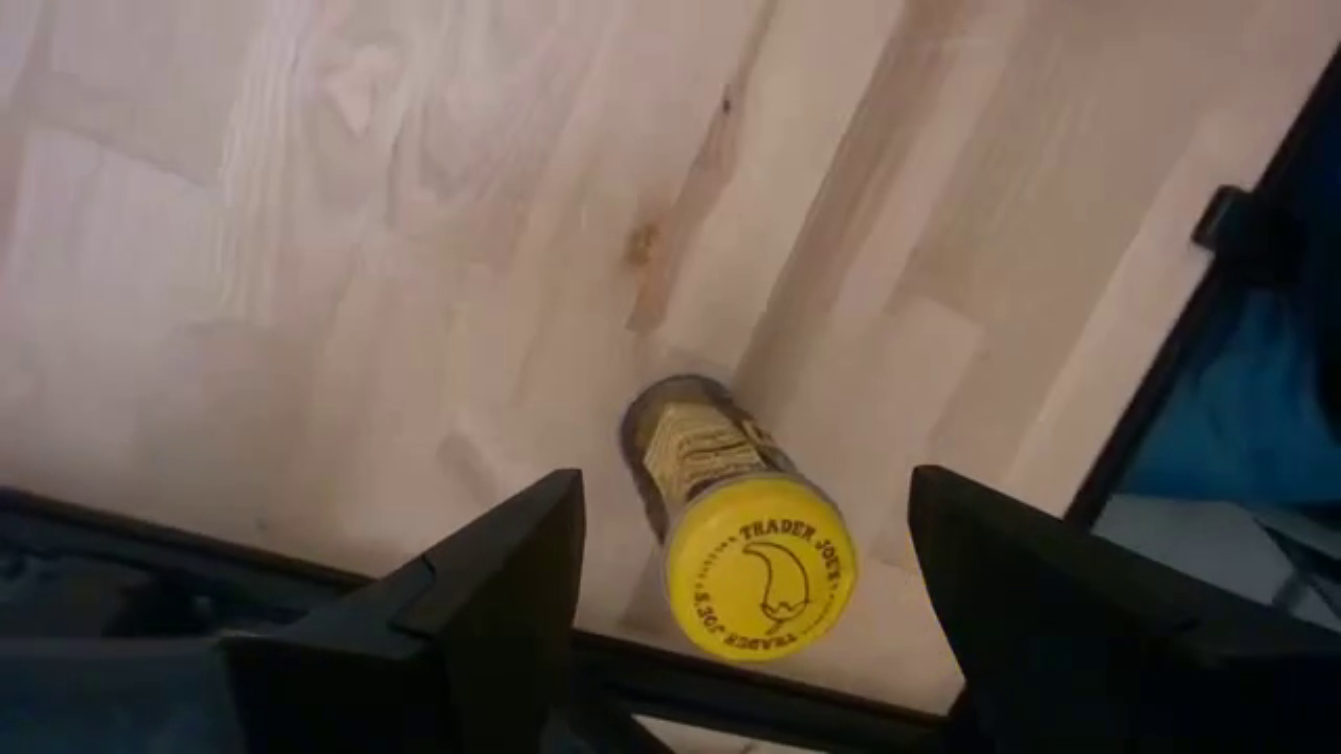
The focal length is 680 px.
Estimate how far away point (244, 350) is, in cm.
22.4
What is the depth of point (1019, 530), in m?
0.08
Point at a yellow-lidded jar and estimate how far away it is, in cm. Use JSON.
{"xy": [746, 522], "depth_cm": 16.2}
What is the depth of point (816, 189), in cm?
25.2
